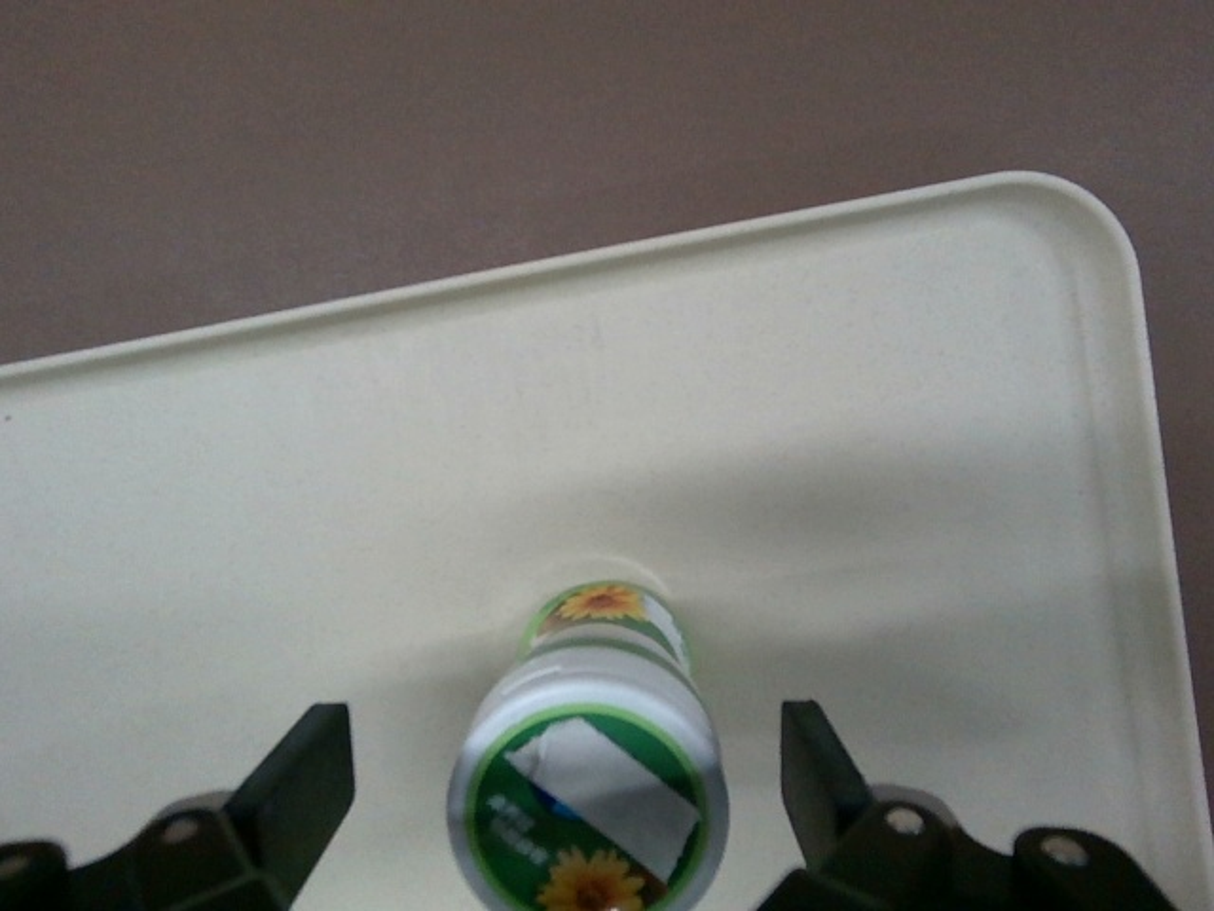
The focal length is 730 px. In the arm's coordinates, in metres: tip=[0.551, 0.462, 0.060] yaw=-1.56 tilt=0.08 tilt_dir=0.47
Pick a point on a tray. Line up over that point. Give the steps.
Tray: at (913, 437)
Where the gripper would land: (569, 707)
Error right in the picture ≈ 0.097 m
Error up in the picture ≈ 0.053 m
Picture right, in the arm's axes = (cos(yaw), sin(yaw)) = (cos(-1.56), sin(-1.56)) = (0.011, -1.000)
Picture up, in the arm's axes = (-sin(yaw), cos(yaw)) = (1.000, 0.011)
Move = error right · picture right + error up · picture up = 0.097 · (0.011, -1.000) + 0.053 · (1.000, 0.011) = (0.054, -0.096) m
New position = tip + move = (0.551, 0.462) + (0.054, -0.096) = (0.605, 0.366) m
Distance to move = √(0.054² + (-0.096)²) = 0.110 m
Already lined up (within 0.02 m)? 0.110 ≥ 0.02, so no
